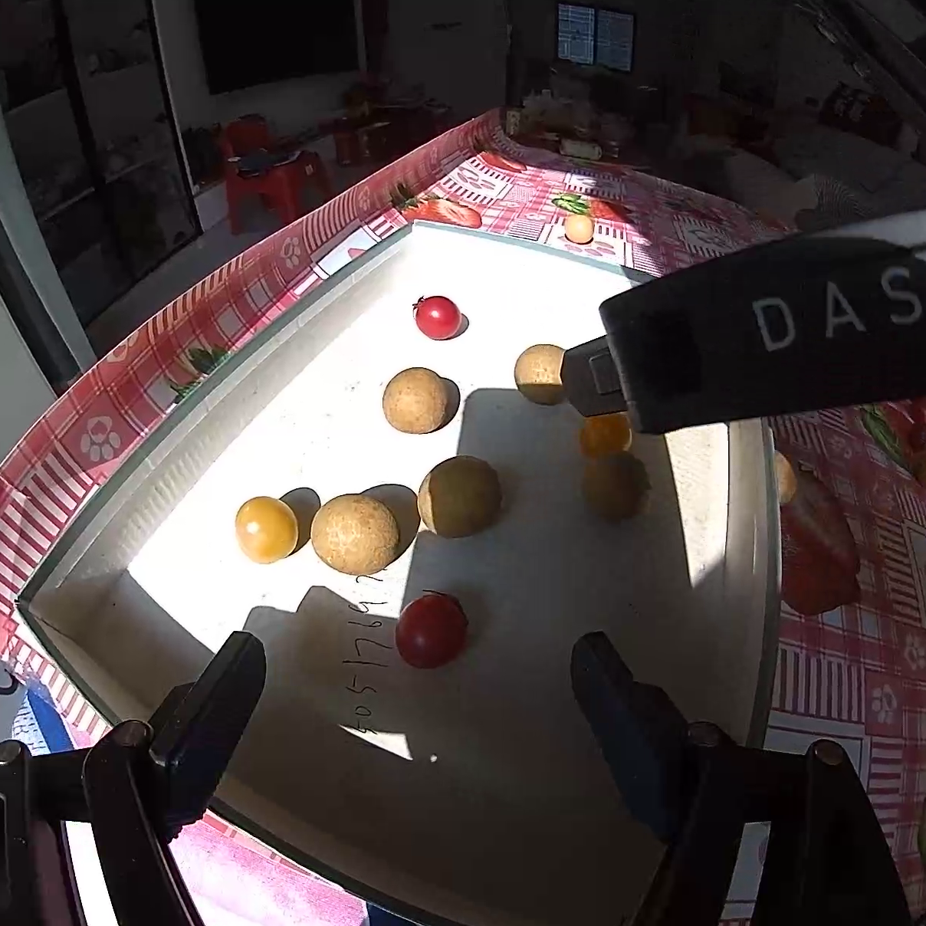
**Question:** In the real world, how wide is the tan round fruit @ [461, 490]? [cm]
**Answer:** 2.6 centimeters

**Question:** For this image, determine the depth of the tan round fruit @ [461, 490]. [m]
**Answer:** 0.143 meters

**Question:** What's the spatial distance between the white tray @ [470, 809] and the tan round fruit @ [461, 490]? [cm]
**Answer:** 9.3 centimeters

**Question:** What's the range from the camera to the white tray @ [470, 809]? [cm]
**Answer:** 10.7 centimeters

